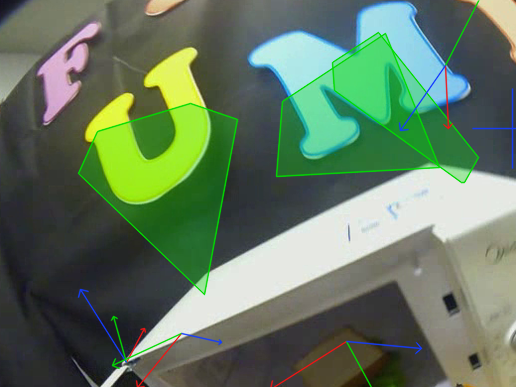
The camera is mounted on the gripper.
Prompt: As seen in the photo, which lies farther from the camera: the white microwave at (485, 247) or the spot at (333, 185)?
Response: the spot at (333, 185)

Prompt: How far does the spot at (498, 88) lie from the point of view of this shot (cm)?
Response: 46.4 cm

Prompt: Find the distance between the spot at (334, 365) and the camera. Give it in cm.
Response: 33.1 cm

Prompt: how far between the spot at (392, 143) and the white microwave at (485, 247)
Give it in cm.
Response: 40.1 cm

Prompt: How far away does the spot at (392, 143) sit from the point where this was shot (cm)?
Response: 52.4 cm

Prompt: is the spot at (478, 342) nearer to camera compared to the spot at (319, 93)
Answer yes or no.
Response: yes

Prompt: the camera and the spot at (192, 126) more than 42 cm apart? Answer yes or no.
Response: yes

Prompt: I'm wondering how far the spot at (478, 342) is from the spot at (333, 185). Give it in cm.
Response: 40.5 cm

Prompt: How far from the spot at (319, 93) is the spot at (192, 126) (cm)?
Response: 24.3 cm

